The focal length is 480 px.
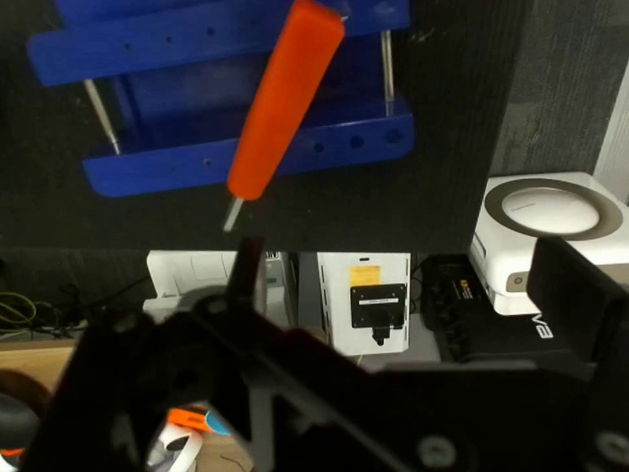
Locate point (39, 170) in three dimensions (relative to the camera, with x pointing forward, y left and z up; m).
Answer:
(0.388, 0.220, 0.052)

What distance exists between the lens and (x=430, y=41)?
1.057 feet

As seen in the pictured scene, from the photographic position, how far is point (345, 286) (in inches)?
44.80

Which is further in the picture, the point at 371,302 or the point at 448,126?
the point at 371,302

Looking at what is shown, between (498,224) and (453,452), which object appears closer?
(453,452)

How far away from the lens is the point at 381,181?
1.257 feet

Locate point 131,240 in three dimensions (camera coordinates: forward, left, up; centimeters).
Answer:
(42.6, 16.1, -0.4)

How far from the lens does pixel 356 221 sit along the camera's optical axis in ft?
1.33

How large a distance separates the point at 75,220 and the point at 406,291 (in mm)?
859

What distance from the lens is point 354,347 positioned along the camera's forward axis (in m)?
1.24

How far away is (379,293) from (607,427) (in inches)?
42.83

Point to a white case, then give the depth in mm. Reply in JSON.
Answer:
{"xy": [363, 295], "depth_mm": 1150}

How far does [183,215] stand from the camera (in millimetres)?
408

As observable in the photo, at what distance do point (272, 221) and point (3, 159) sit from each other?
21.8 cm

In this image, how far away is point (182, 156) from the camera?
31.3cm

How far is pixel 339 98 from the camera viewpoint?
0.33 m

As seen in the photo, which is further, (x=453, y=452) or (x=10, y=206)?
(x=10, y=206)
